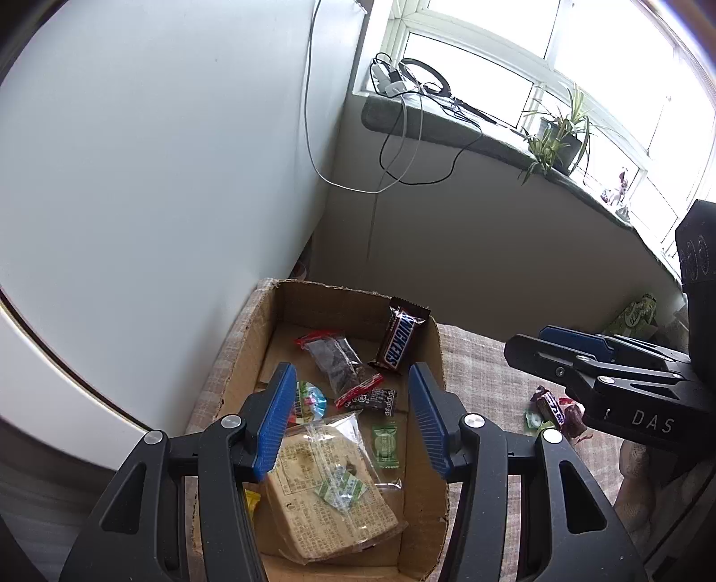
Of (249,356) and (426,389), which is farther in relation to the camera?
(249,356)

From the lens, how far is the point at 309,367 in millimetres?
269

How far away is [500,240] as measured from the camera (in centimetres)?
62.3

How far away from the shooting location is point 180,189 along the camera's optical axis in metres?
0.144

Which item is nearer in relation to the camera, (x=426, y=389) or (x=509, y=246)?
(x=426, y=389)

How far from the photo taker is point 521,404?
0.284 metres

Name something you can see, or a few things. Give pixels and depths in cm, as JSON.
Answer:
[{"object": "small chocolate bar", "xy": [553, 405], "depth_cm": 26.4}, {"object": "cardboard box", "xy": [251, 340], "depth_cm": 22.7}, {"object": "wrapped cracker pack", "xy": [327, 484], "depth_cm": 16.6}, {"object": "white wall", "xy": [157, 157], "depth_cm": 11.0}]

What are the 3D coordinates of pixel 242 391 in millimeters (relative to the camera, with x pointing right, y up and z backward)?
(-94, -80, -212)

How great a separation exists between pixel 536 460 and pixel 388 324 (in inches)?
8.68

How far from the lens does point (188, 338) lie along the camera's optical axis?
206mm

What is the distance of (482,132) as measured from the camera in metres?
0.466

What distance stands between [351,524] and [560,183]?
738 millimetres

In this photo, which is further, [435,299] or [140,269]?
[435,299]

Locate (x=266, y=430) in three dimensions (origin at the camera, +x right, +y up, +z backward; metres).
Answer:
(-0.026, -0.040, -0.073)

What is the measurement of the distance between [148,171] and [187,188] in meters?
0.043

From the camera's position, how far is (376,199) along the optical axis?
0.623 metres

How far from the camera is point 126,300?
0.121 meters

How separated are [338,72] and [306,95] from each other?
0.508 ft
